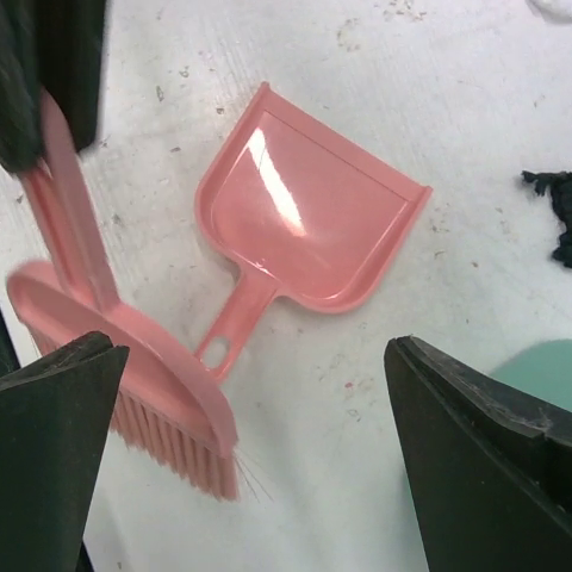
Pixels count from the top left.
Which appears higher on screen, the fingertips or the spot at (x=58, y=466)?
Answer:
In the camera image, the fingertips appear higher than the spot at (x=58, y=466).
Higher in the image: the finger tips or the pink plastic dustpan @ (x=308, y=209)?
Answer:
The pink plastic dustpan @ (x=308, y=209) is higher in the image.
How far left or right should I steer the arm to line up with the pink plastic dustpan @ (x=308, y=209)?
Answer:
Roughly 3.8 cm right for the pink plastic dustpan @ (x=308, y=209).
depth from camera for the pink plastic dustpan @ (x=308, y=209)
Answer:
37.8 cm from the camera.
